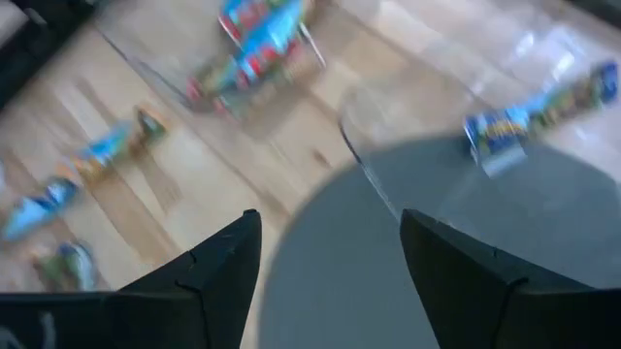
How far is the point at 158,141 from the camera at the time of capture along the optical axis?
1.213 ft

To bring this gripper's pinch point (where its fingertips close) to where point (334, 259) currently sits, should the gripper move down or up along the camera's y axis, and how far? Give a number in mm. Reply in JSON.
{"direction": "down", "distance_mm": 63}

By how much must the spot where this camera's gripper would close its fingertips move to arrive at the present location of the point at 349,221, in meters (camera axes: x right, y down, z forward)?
(0.028, 0.028, 0.198)

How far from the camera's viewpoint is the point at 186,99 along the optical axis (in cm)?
37.3

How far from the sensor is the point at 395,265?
0.291 metres

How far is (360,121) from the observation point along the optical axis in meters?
0.325

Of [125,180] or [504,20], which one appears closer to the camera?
[504,20]

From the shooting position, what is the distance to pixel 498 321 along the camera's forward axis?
0.060m

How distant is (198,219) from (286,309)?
0.133 meters

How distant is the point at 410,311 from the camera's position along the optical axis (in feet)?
0.923

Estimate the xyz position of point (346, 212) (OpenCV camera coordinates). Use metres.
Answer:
(0.036, 0.038, 0.310)

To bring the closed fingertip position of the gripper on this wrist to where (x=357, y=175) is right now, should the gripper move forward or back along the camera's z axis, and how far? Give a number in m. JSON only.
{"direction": "forward", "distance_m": 0.205}

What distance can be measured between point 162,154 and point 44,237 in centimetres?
17.8

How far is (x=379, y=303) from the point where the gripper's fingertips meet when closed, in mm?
212

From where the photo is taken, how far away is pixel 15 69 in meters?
0.411

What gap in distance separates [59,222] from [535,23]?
0.566 metres

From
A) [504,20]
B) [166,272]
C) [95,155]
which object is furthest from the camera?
[95,155]

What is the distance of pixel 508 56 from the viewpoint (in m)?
0.308

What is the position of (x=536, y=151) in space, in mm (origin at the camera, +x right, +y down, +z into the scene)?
(206, -20, 285)

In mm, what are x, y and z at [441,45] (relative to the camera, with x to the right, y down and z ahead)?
(136, -133, 324)

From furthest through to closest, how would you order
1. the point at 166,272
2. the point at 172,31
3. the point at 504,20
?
the point at 172,31
the point at 504,20
the point at 166,272

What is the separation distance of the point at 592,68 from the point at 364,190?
238mm

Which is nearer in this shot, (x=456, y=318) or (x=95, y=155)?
(x=456, y=318)

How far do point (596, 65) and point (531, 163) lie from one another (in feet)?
0.365

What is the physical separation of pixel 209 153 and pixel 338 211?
158 mm

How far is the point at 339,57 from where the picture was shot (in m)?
0.344

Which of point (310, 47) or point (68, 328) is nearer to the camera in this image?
point (68, 328)
